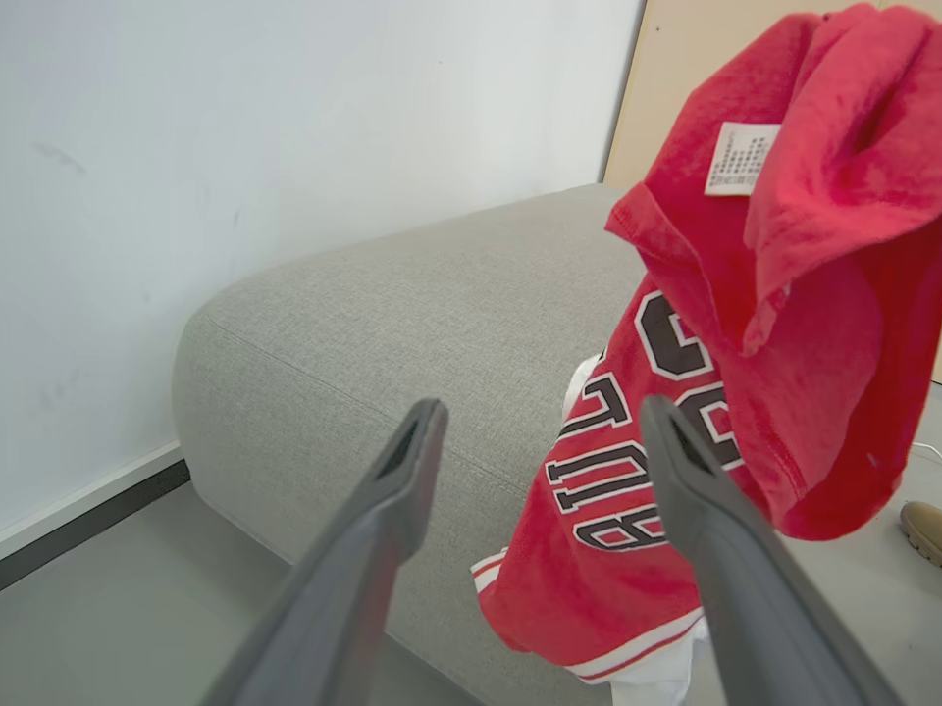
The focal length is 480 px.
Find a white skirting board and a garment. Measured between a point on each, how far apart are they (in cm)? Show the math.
White skirting board: at (123, 481), depth ≈ 58.8 cm
Garment: at (820, 325), depth ≈ 17.5 cm
Offset in the image plane ≈ 64.3 cm
Depth offset = 58.8 − 17.5 = 41.3 cm
Total distance = √(offset in the image plane² + depth offset²) = √(64.3² + 41.3²) = 76.4 cm
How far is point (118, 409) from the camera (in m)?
0.560
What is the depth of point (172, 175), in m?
0.514
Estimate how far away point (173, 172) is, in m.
0.515
